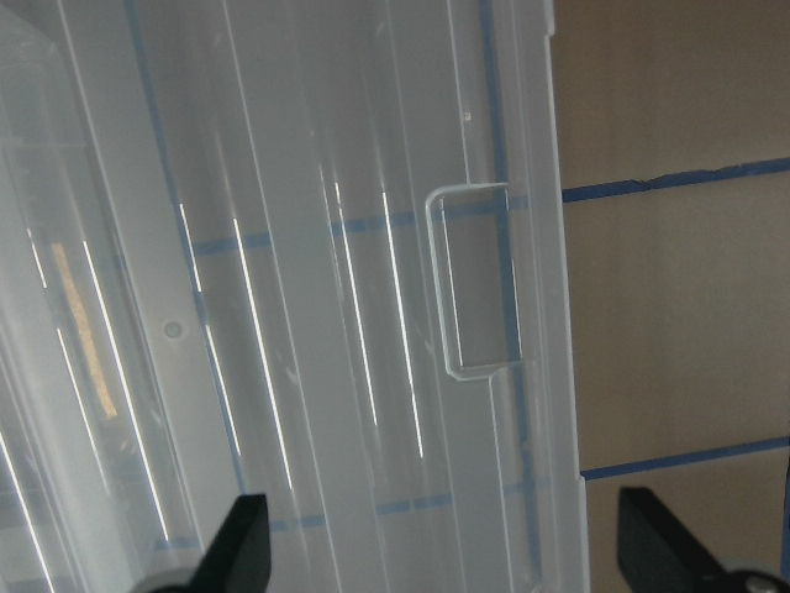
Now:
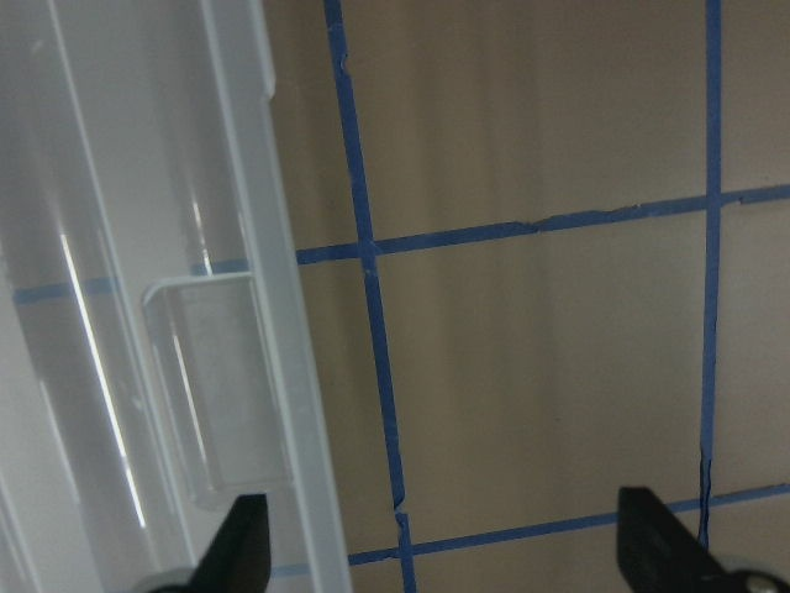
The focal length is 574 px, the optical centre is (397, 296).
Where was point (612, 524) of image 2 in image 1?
[711, 460]
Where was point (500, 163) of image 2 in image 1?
[620, 127]
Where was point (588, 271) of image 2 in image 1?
[694, 224]
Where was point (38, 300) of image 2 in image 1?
[213, 252]
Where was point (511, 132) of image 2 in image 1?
[631, 100]
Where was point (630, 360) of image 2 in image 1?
[728, 306]
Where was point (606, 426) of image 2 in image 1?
[706, 368]
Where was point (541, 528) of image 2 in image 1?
[645, 464]
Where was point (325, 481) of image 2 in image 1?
[565, 352]
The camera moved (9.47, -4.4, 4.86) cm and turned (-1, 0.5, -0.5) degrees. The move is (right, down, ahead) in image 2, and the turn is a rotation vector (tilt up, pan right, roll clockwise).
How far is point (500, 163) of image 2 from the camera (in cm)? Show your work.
Same point in image 1: (620, 127)
Lens distortion: small
With the camera's turn undone = (620, 127) rotated by (1, -0.5, 0.5) degrees = (617, 119)
Parallax in x = 617 - 500 = 117 px
Pixels from centre = 617 - 397 = 220 px
Depth = (focal length · move right - pixels from centre · move ahead) / parallax = (574 · 9.47 - 220 · 4.86) / 117 = (5435.78 - 1069.2) / 117 = 4366.58 / 117 = 37.3 cm
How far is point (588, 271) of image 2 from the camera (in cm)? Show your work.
Same point in image 1: (694, 224)
Lens distortion: small
With the camera's turn undone = (694, 224) rotated by (1, -0.5, 0.5) degrees = (689, 217)
Parallax in x = 689 - 588 = 101 px
Pixels from centre = 689 - 397 = 292 px
Depth = (focal length · move right - pixels from centre · move ahead) / parallax = (574 · 9.47 - 292 · 4.86) / 101 = (5435.78 - 1419.12) / 101 = 4016.66 / 101 = 39.8 cm
